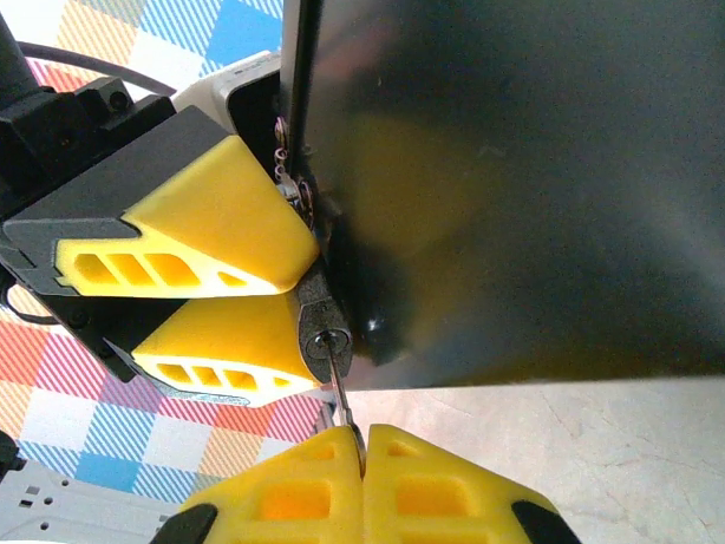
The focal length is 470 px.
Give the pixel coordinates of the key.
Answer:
(343,395)

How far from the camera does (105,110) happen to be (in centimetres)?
13.8

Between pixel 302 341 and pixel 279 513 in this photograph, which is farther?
pixel 302 341

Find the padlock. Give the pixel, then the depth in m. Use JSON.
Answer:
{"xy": [322, 333], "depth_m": 0.107}

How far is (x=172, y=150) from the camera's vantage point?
4.84 inches

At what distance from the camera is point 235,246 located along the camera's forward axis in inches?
4.16

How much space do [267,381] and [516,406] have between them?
0.264 meters

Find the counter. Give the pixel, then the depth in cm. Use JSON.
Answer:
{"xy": [596, 454], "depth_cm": 26.8}

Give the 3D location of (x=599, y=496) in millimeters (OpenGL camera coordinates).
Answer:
(133, -126, -258)

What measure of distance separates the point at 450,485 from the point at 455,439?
355mm

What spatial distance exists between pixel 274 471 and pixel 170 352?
7.4 cm

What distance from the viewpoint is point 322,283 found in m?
0.113

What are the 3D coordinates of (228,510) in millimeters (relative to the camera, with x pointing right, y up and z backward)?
(-18, -32, -61)

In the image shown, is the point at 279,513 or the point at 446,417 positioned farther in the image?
the point at 446,417

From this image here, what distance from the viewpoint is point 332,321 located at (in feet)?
0.353

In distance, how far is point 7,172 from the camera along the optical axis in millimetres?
127

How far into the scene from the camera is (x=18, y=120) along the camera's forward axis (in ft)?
0.400

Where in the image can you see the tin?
(514, 170)

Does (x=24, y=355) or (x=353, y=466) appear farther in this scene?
(x=24, y=355)

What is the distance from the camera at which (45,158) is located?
12.8 centimetres

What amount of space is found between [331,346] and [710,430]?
0.689 ft
